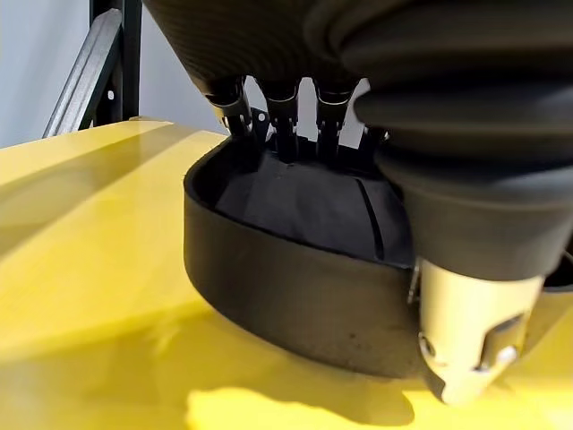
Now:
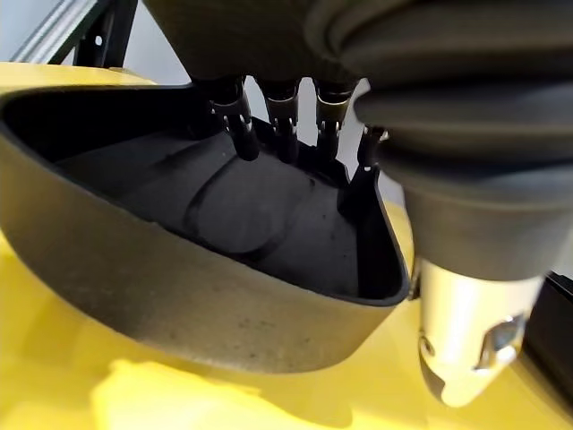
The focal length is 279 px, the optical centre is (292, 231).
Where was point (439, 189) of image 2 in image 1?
on the gripper
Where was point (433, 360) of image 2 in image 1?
on the gripper
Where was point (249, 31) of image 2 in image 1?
on the gripper
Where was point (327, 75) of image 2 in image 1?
on the gripper
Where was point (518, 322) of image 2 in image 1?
on the gripper
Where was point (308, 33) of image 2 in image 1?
on the gripper
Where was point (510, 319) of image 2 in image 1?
on the gripper
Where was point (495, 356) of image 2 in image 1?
on the gripper
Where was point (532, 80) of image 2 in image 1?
on the gripper
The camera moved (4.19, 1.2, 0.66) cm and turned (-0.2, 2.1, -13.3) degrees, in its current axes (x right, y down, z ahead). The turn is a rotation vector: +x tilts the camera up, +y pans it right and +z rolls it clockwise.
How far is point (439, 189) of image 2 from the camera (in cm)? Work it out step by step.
Same point in image 1: it moves with the camera, so can't triangulate
Estimated depth ≈ 5.4 cm
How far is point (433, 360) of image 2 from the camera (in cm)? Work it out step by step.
Same point in image 1: it moves with the camera, so can't triangulate
Estimated depth ≈ 7.6 cm
